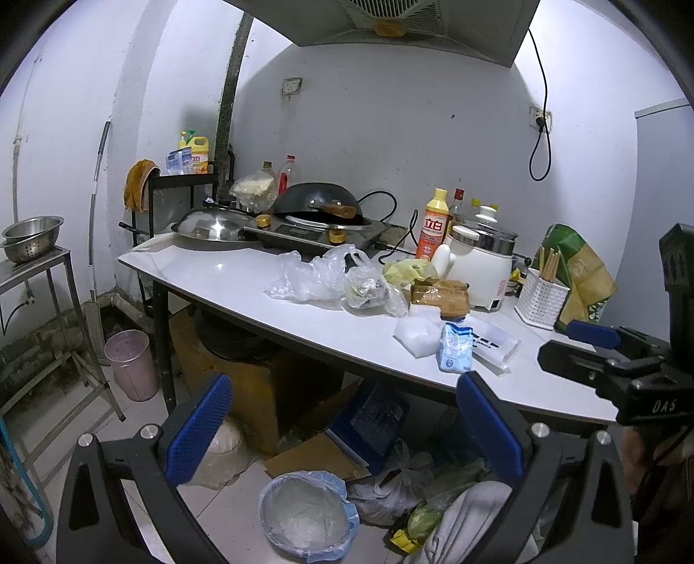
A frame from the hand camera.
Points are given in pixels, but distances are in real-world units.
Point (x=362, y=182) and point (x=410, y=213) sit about 21.6 centimeters from each other.
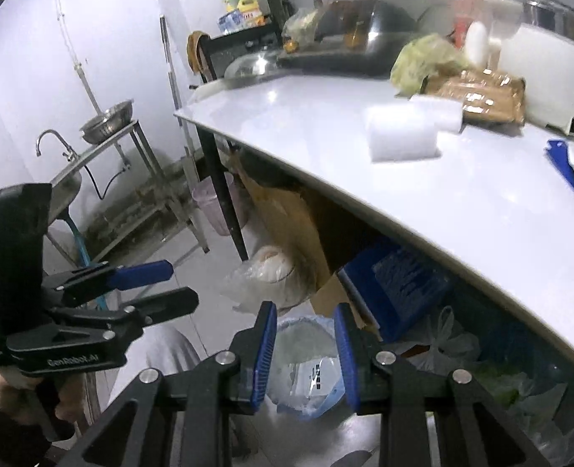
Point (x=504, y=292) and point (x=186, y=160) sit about 164.8 centimeters from each other.
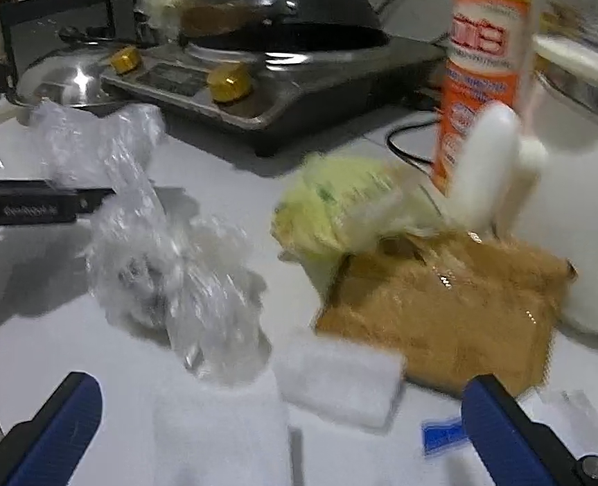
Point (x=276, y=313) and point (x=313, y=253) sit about 4.6 centimeters from each other.
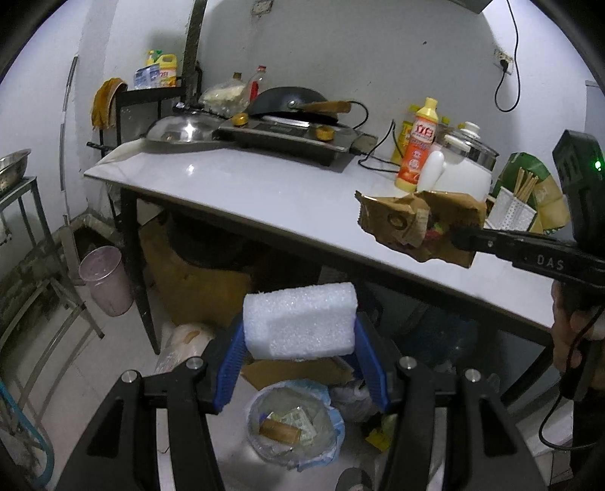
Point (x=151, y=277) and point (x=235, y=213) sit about 106.6 centimeters from each other.
